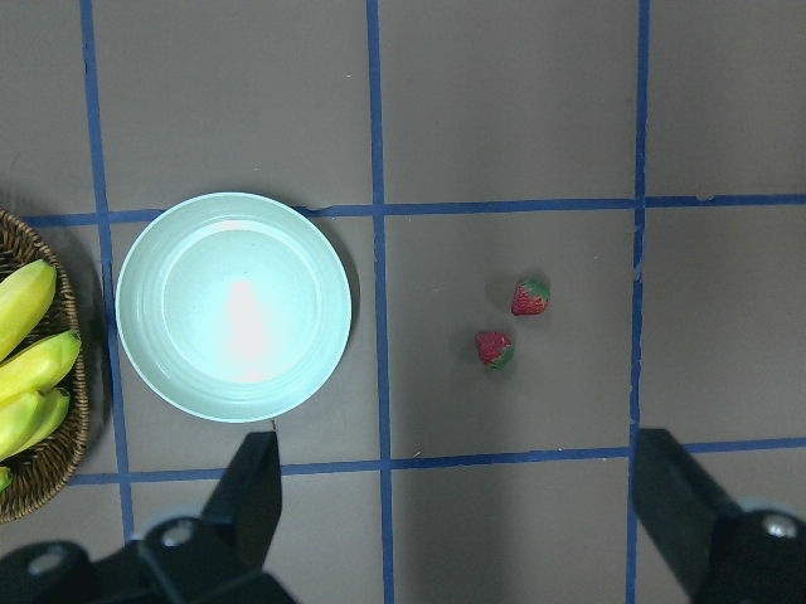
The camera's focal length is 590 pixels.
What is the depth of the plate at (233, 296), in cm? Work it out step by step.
Real size ≈ 19.4 cm
Edges: (116, 307), (350, 307)
Size in pixels = 350 − 116 = 234 px
Depth = focal length × real size ÷ size in pixels = 590 × 19.4 ÷ 234 = 48.9 cm
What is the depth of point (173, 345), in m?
0.513
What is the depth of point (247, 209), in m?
0.498
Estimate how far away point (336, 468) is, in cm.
54.7
